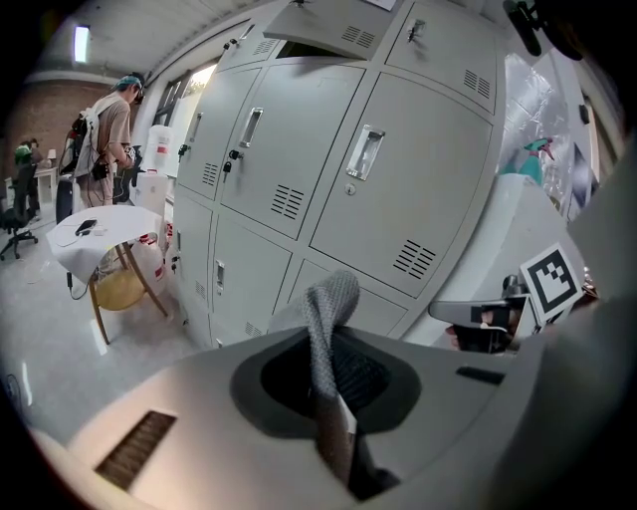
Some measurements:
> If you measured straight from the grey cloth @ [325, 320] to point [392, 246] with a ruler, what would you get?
Somewhere around 23.2 centimeters.
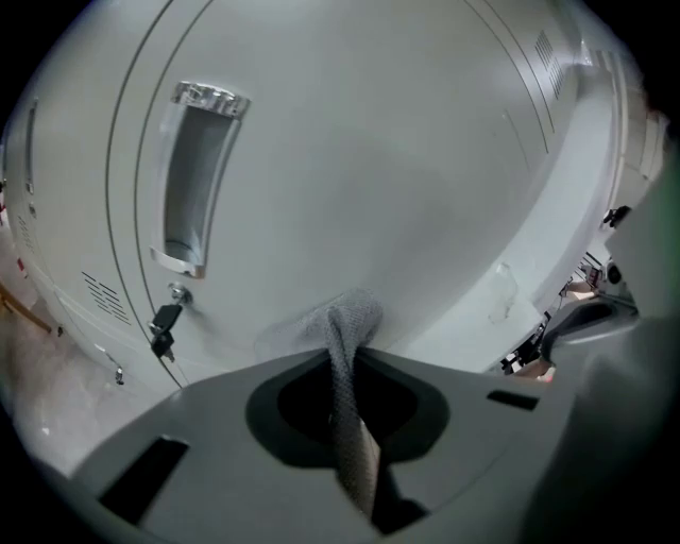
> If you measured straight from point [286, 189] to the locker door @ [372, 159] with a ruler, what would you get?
Somewhere around 4.1 centimeters.
